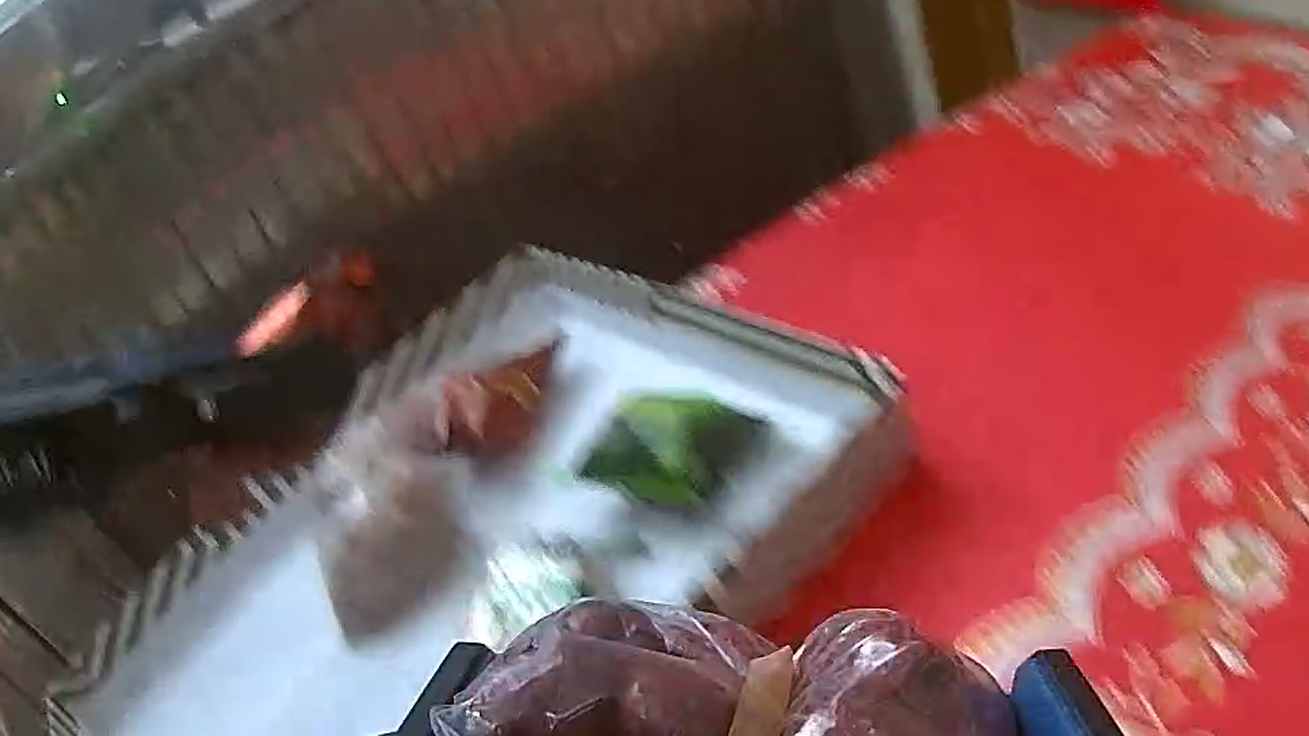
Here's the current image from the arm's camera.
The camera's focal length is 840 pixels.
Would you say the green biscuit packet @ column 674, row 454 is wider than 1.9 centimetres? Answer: yes
